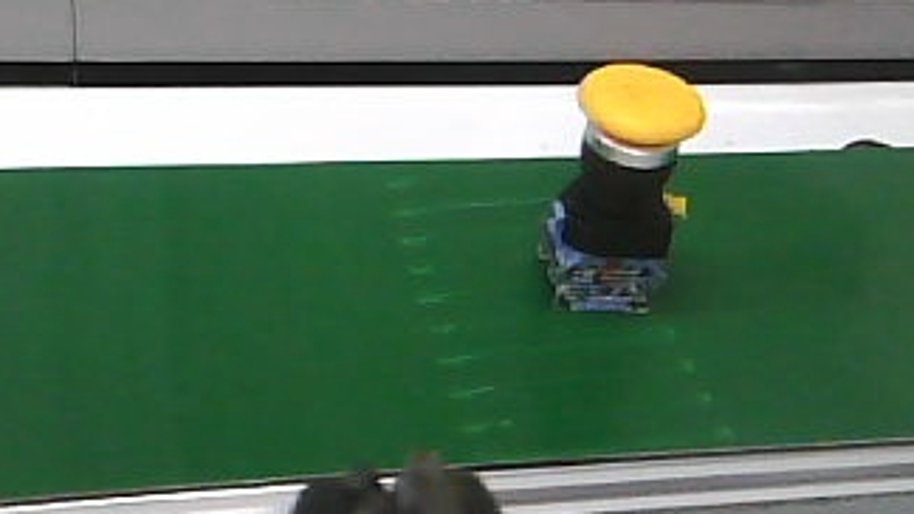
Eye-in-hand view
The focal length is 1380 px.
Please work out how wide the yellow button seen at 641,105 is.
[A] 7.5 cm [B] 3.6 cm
B
